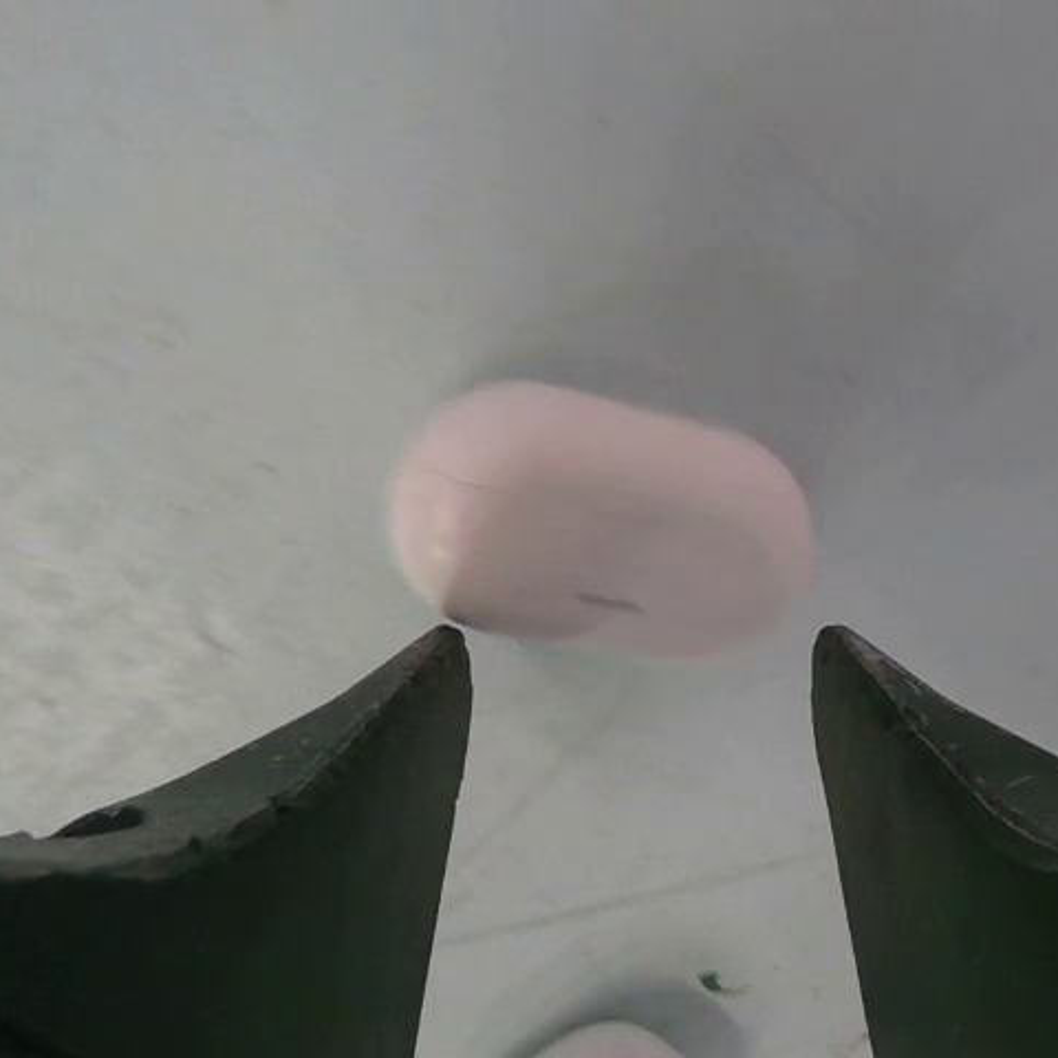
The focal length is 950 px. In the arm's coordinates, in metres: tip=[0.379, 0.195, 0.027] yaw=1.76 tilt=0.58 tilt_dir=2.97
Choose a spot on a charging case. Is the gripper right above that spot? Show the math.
Charging case: at (602, 527)
Going straight down, the gripper lands at: (623, 619)
Gap right in the image ≈ -0.003 m
Gap up in the image ≈ 0.017 m
Image right, in the arm's axes = (cos(yaw), sin(yaw)) = (cos(1.76), sin(1.76)) = (-0.188, 0.982)
Image up, in the arm's axes = (-sin(yaw), cos(yaw)) = (-0.982, -0.188)
Move = gap right × image right + gap up × image up = -0.003 × (-0.188, 0.982) + 0.017 × (-0.982, -0.188) = (-0.016, -0.006) m
Target = tip + move = (0.379, 0.195) + (-0.016, -0.006) = (0.363, 0.189) m
Distance to move = √((-0.016)² + (-0.006)²) = 0.017 m
Lined up (within 0.02 m)? 0.017 < 0.02, so yes
